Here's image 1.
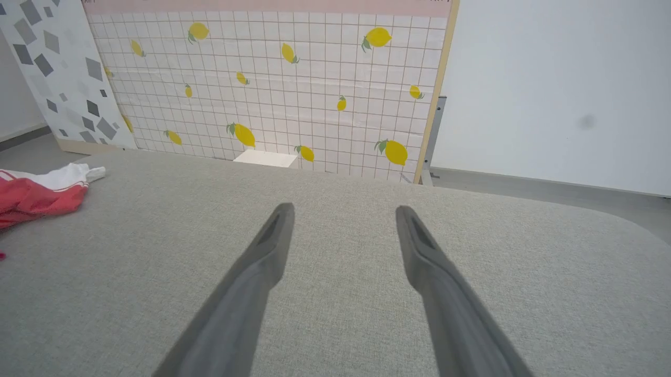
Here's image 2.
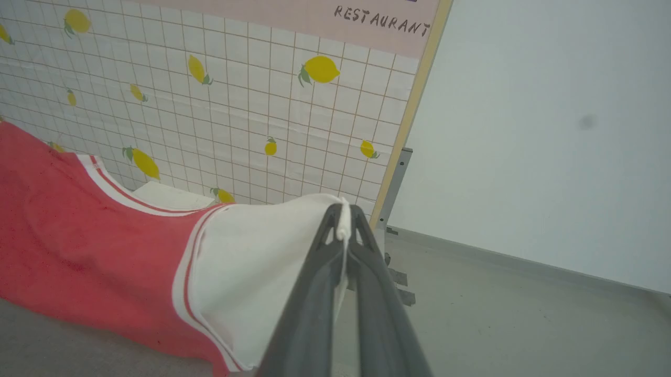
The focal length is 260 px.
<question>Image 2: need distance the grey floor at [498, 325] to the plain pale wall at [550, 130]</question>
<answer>Around 57.1cm</answer>
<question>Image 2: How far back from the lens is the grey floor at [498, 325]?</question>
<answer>Around 75.1cm</answer>
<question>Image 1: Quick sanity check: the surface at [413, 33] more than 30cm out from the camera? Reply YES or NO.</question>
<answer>YES</answer>
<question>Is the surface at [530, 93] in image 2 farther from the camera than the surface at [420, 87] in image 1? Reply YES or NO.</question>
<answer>NO</answer>
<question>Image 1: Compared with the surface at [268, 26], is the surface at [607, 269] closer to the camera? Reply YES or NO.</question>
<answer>YES</answer>
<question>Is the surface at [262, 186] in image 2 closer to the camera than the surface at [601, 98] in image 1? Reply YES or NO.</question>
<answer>YES</answer>
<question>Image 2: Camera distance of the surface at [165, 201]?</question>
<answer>Around 72.8cm</answer>
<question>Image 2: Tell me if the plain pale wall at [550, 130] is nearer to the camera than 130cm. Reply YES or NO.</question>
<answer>YES</answer>
